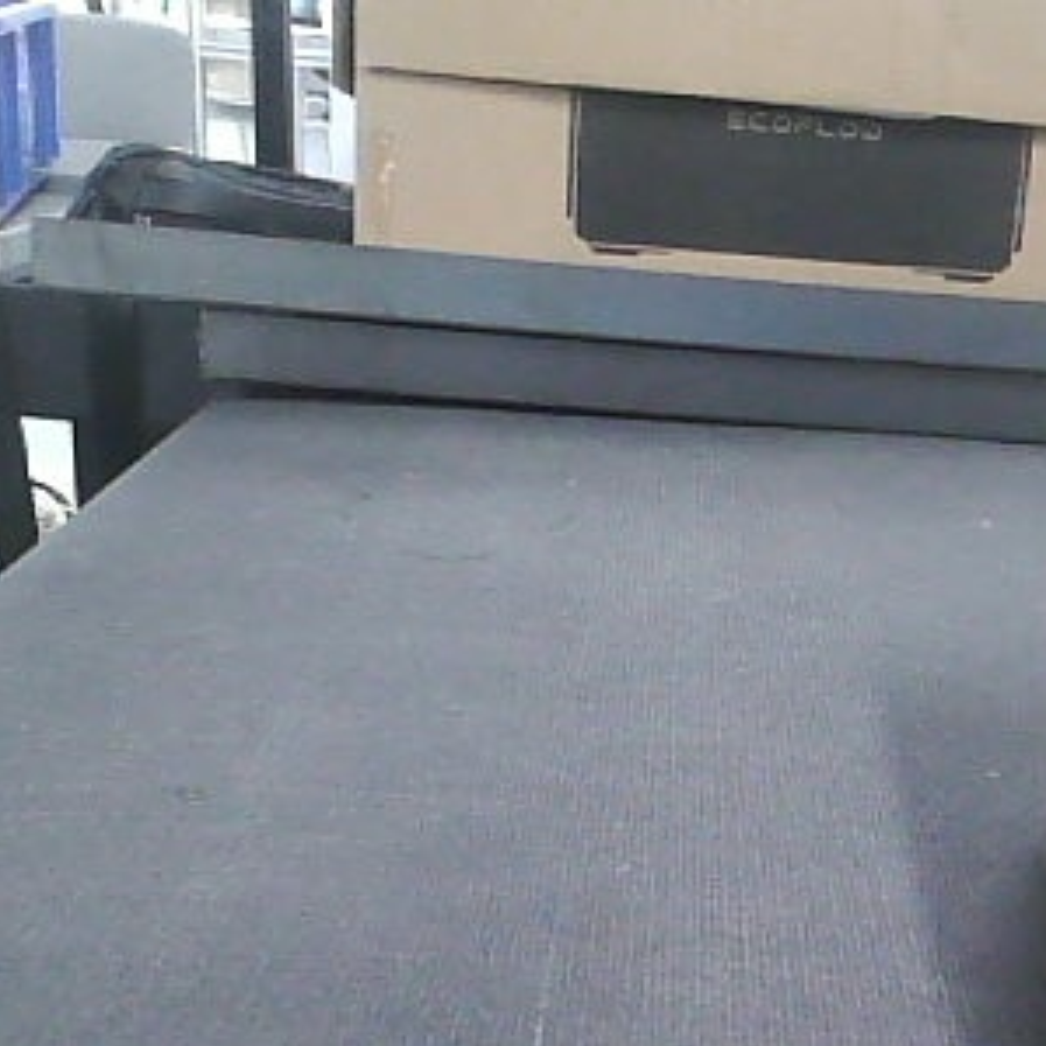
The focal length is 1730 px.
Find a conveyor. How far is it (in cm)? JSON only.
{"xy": [372, 872], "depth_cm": 48.3}
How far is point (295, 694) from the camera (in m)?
0.605
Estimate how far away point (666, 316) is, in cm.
100.8
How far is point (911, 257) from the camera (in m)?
1.011
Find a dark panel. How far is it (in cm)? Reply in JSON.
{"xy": [802, 173], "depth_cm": 99.2}
